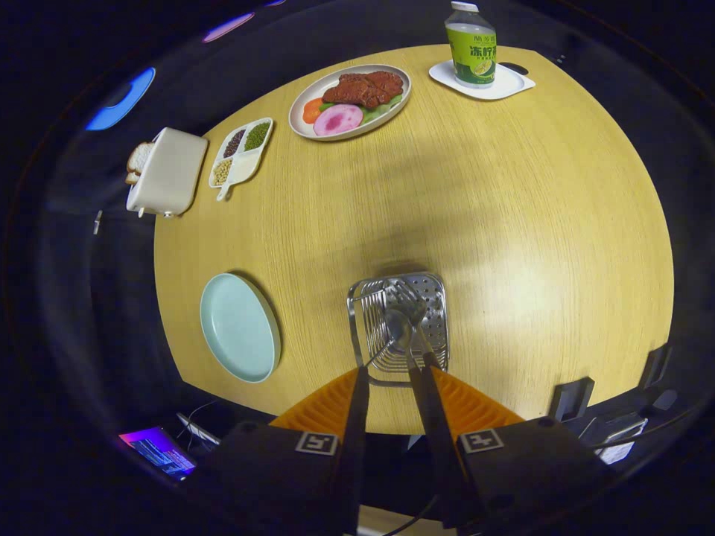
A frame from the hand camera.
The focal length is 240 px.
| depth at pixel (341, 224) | 319 millimeters |
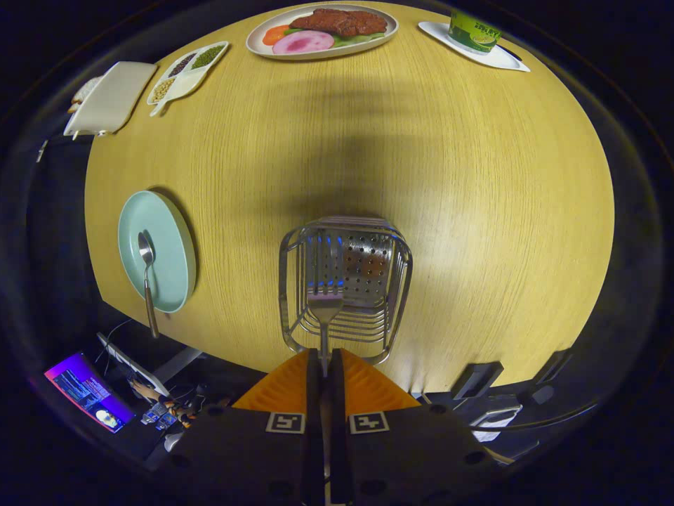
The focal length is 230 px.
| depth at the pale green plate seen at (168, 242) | 274 millimeters |
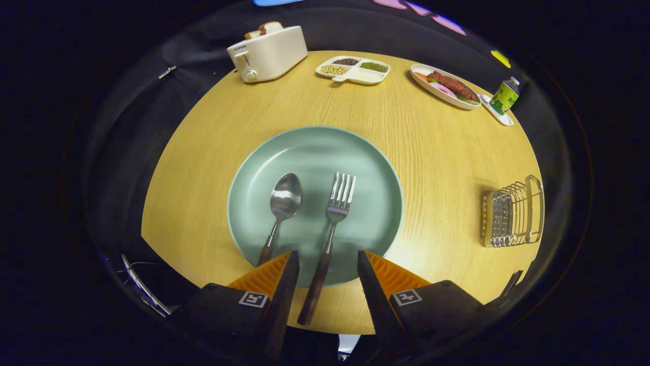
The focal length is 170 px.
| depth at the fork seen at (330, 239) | 173 millimeters |
